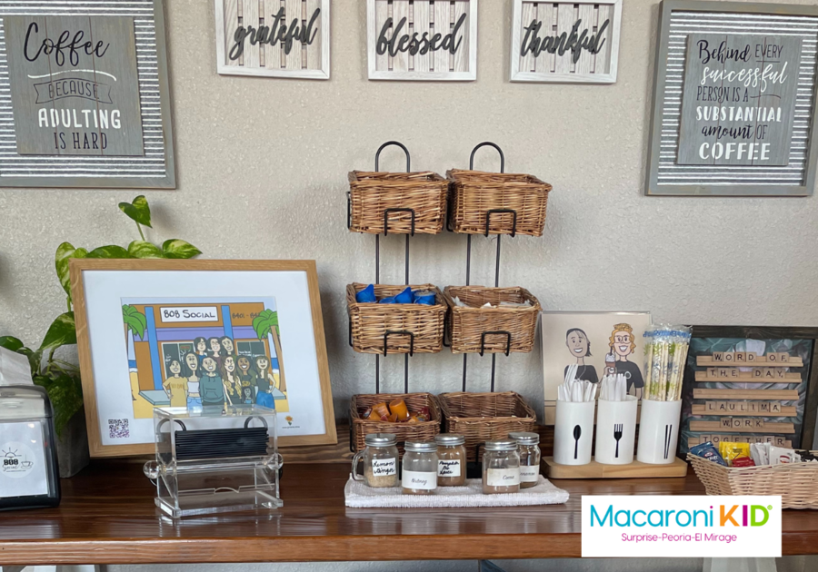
Say the depth of the wrapped straw @ (665, 361). Answer in m. Roughly is fine. Format: JSON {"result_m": 1.6}
Could you tell me how far apart the wrapped straw @ (665, 361) and the white cloth napkin @ (453, 497) really are, in m? Roughly is fine. Format: JSON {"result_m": 0.4}
Estimate how far from the lens the wooden tray is. Answer in m. Roughly is fine. Format: JSON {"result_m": 1.6}
What's the z-distance of the white cloth napkin from the camera, in m? Roughly is fine. Format: JSON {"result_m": 1.5}
Between the white cloth napkin and the wooden tray, which object is physically bigger? Format: JSON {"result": "white cloth napkin"}
